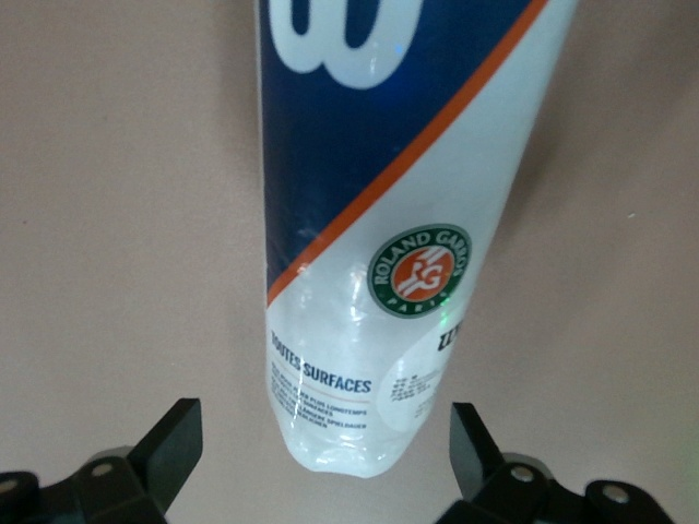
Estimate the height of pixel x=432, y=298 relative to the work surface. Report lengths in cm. Approximately 6.8 cm
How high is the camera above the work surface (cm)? Approximately 15.7 cm
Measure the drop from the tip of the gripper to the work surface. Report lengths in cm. Approximately 6.4 cm
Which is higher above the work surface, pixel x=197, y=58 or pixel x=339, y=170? Pixel x=339, y=170
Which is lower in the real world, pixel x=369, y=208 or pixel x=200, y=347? Pixel x=200, y=347
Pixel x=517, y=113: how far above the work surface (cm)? Approximately 6.3 cm
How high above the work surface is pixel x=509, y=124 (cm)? Approximately 6.5 cm
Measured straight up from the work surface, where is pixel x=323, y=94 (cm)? Approximately 6.8 cm
